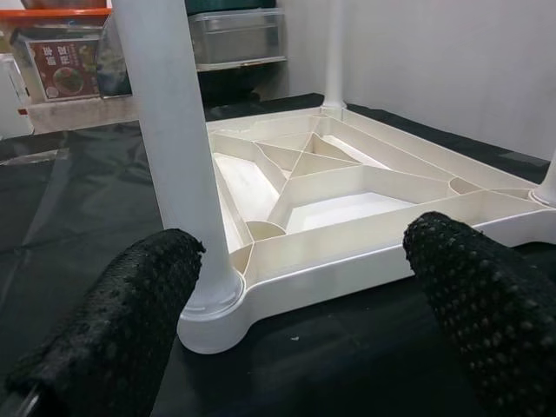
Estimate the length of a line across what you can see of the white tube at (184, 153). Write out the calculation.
True size ~ 3.3 cm
Endpoints: (149, 161), (208, 149)
Size in pixels = sqrt((208 - 149)**2 + (161 - 149)**2) = 60 px
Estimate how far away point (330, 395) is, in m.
0.21
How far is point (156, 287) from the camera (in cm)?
7.4
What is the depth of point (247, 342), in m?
0.24
